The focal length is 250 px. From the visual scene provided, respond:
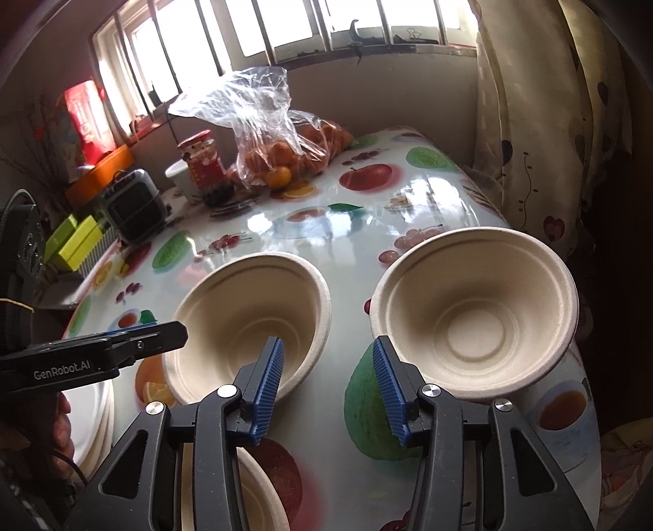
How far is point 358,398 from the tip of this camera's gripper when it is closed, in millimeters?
54

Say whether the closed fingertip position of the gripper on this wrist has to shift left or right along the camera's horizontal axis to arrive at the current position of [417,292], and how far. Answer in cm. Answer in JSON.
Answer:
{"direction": "right", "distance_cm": 6.0}

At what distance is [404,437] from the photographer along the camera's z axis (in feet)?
0.207

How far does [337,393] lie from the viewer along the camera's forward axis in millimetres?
159

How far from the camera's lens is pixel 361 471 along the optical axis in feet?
0.389

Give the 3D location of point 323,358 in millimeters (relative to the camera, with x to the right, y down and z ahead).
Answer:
(-2, 60, 179)

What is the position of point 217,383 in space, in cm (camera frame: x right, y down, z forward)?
(-8.0, 7.8, 16.2)

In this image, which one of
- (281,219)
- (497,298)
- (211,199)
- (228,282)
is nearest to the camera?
(497,298)

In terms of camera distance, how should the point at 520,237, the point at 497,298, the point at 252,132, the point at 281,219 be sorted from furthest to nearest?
1. the point at 252,132
2. the point at 281,219
3. the point at 497,298
4. the point at 520,237

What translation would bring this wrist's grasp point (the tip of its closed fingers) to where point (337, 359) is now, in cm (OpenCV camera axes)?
(0.7, 2.3, 4.7)

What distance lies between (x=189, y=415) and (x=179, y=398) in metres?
0.080

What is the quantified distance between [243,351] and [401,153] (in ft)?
1.241

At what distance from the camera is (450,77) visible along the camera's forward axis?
1.288ft

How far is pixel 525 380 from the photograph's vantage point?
0.276ft

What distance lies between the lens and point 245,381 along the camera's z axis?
8.3 centimetres

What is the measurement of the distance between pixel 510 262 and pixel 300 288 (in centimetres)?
15.4

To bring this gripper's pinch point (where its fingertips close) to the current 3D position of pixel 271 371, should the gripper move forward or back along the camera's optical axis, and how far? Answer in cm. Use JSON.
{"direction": "back", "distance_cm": 3.5}

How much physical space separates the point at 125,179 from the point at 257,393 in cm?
49.2

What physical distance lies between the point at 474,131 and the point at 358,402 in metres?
0.661

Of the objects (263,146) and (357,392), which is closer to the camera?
(357,392)

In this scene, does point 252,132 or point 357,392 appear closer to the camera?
point 357,392

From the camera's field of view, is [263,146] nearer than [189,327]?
No

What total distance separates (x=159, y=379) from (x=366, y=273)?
0.226 meters

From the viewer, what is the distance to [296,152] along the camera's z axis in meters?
0.359

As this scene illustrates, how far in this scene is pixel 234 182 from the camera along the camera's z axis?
1.369 feet

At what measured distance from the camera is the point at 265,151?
0.363 m

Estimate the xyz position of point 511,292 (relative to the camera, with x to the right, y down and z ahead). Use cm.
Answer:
(13.5, 1.1, 14.6)
